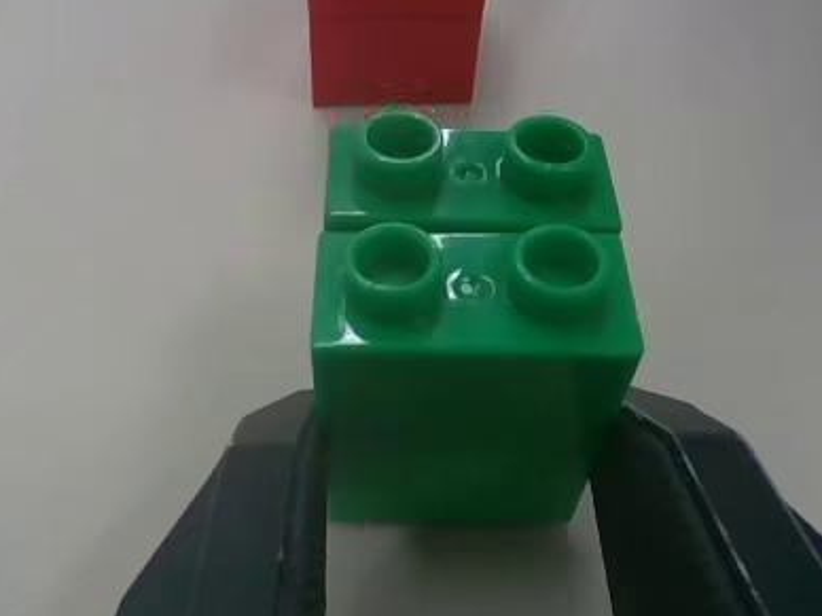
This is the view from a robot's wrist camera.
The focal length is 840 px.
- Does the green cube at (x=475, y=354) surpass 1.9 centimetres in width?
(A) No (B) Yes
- B
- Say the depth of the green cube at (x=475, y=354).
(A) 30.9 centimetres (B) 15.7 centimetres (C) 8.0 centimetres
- C
